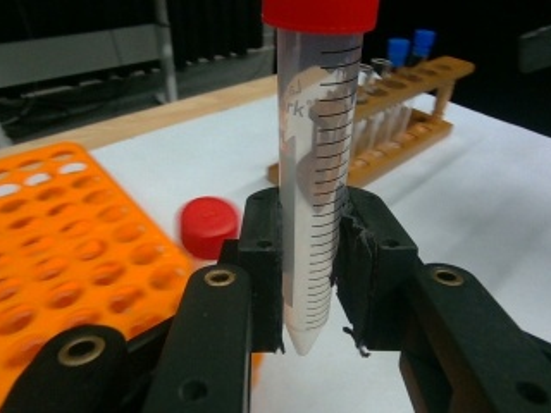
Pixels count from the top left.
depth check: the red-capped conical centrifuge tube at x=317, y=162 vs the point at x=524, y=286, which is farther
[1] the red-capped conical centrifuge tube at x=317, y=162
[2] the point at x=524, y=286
2

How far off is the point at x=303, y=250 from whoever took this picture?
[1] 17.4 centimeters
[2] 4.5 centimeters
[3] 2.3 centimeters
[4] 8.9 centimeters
4

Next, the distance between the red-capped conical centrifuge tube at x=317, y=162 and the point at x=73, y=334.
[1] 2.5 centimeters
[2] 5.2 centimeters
2

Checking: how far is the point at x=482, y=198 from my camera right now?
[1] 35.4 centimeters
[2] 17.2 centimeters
1

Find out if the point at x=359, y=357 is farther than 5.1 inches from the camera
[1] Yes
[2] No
1

